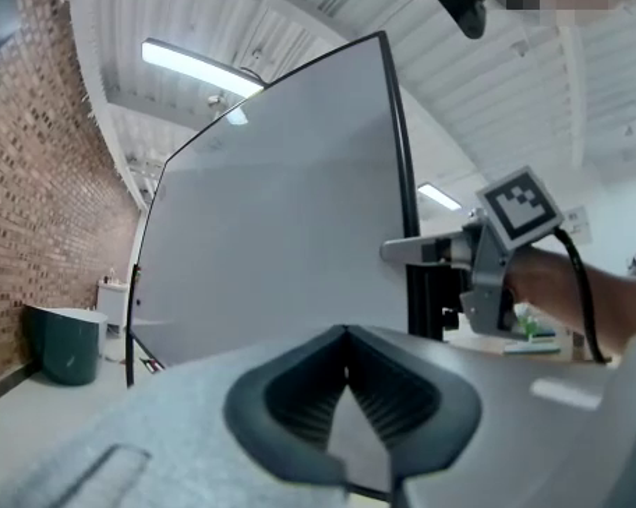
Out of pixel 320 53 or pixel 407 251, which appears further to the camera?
pixel 320 53

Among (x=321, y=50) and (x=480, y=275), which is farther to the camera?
(x=321, y=50)

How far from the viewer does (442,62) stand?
3.421 feet

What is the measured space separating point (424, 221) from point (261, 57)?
407.1 cm

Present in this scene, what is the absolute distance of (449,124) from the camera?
5.498 feet

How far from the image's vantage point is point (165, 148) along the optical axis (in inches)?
92.06

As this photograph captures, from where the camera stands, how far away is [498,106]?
1287 millimetres

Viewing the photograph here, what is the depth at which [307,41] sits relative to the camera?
41.75 inches

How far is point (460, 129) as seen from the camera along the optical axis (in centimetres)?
169.9

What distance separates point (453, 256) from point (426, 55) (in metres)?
1.821

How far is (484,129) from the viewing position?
1610mm

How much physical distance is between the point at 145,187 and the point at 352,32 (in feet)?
13.109

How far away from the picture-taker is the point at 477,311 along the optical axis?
0.158 m

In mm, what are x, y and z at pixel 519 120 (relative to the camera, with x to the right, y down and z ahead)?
(2098, -1320, 1349)

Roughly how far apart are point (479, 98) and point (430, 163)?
44.89 inches

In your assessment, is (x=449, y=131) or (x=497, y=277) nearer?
(x=497, y=277)

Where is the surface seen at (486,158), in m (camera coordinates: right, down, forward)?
(2.181, -1.184, 2.063)

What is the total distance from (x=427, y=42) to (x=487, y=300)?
1.815 metres

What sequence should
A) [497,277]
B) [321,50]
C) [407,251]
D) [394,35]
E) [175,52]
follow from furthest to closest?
[321,50]
[394,35]
[175,52]
[407,251]
[497,277]

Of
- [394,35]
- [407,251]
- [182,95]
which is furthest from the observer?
[182,95]

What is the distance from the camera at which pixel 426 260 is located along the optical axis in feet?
0.594

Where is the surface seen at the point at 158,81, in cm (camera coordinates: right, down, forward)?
(-155.8, -154.4, 132.8)

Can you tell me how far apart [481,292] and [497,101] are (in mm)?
2343
